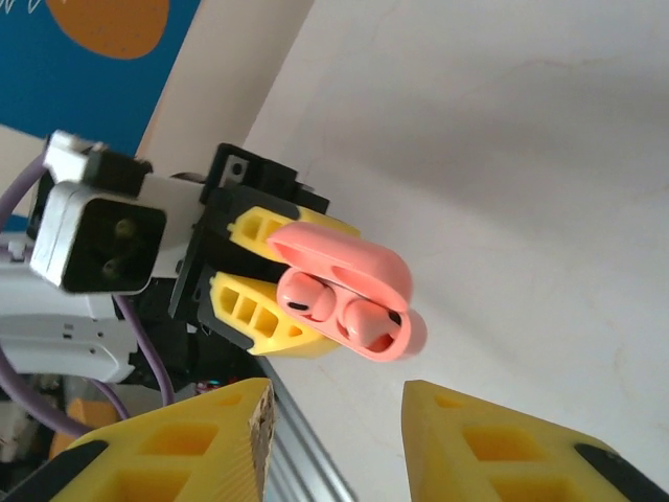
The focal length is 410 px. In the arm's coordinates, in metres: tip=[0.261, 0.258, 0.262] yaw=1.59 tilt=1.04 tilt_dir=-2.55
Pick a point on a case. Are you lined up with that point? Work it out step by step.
Case: pixel (360, 287)
Where the gripper would land if lowered vertically: (595, 398)
Offset right in the picture ≈ -0.018 m
Offset up in the picture ≈ 0.035 m
Picture right, in the arm's axes = (cos(yaw), sin(yaw)) = (cos(1.59), sin(1.59)) = (-0.019, 1.000)
Picture up, in the arm's axes = (-sin(yaw), cos(yaw)) = (-1.000, -0.019)
Move = offset right × picture right + offset up × picture up = -0.018 × (-0.019, 1.000) + 0.035 × (-1.000, -0.019) = (-0.035, -0.019) m
New position = tip + move = (0.261, 0.258) + (-0.035, -0.019) = (0.226, 0.239) m
Distance to move = √((-0.035)² + (-0.019)²) = 0.040 m
Lined up (within 0.02 m)? 0.040 ≥ 0.02, so no
